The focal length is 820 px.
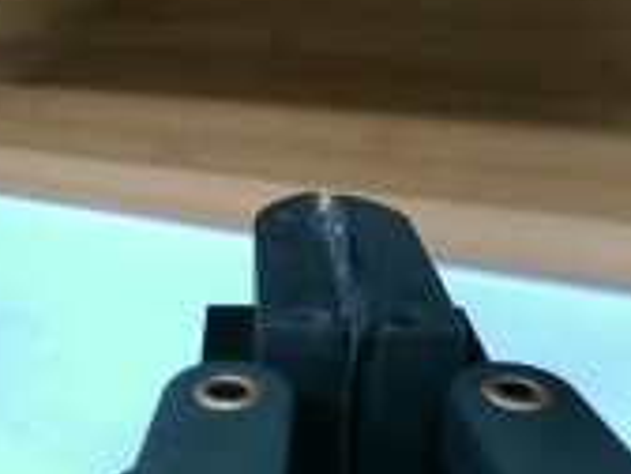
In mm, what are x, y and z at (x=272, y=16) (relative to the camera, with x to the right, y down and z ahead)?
(-21, -103, 379)

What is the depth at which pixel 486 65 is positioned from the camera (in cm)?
32.2

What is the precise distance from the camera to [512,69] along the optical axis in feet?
1.044

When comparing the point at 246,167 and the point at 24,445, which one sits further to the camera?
the point at 246,167

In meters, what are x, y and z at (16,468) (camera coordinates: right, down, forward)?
(-0.092, 0.071, 0.248)

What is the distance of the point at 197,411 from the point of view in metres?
0.069

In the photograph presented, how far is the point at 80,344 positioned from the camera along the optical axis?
0.906ft

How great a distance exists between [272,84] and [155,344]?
0.129 m

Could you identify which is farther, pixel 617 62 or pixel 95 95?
pixel 95 95

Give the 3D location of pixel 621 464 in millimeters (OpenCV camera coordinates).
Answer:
(23, 17, 64)

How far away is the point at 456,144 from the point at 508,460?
0.240m

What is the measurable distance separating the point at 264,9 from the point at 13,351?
0.652ft

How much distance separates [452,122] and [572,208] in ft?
0.196

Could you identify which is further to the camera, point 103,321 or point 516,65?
point 516,65

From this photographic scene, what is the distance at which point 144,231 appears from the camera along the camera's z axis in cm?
30.7

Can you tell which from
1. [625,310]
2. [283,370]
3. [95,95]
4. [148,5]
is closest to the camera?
[283,370]

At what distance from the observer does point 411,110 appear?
12.36 inches

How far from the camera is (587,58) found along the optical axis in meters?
0.314

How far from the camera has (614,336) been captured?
0.782 feet

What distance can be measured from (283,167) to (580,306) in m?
0.117

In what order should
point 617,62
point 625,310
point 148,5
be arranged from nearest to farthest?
point 625,310 < point 617,62 < point 148,5

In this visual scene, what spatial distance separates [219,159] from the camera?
318 mm

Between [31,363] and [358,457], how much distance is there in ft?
0.718
